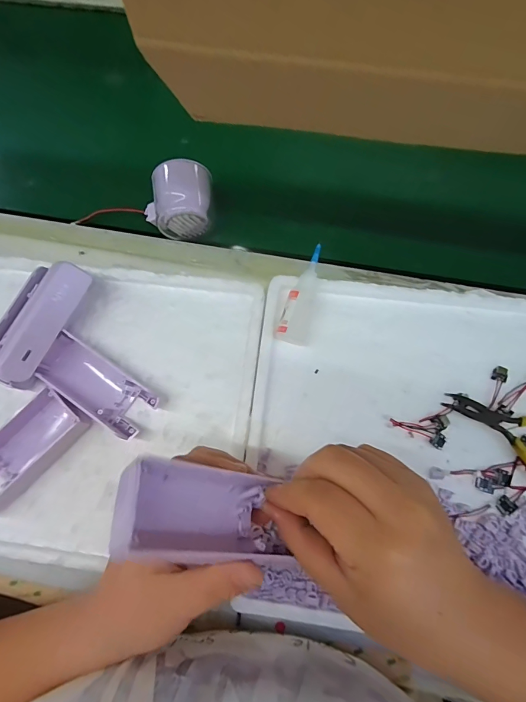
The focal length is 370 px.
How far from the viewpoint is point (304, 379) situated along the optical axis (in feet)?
1.08

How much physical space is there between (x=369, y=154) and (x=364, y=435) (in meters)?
0.32

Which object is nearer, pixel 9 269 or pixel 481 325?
pixel 481 325

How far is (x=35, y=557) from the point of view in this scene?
11.40 inches

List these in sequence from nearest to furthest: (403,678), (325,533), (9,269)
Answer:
(325,533) → (403,678) → (9,269)

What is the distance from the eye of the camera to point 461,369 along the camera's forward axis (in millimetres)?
323

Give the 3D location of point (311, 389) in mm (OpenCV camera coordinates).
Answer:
(43, 33, 327)

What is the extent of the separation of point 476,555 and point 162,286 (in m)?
0.34

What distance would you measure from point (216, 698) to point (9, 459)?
9.52 inches

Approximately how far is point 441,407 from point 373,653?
0.652 feet

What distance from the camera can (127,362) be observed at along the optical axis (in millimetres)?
338

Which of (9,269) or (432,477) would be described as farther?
(9,269)

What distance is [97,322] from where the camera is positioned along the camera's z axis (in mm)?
350

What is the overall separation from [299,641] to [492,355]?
27.3 centimetres

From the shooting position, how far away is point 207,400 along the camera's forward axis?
1.070 ft

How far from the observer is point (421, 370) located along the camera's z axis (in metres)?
0.32

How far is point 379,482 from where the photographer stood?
7.30 inches

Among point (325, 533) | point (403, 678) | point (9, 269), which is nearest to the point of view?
point (325, 533)

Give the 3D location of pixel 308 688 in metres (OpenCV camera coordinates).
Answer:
(0.025, 0.185, 0.205)

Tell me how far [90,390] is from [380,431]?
26.5 cm

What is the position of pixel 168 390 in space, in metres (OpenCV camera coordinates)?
(-0.084, 0.035, 0.331)

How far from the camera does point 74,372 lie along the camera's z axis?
0.34 m
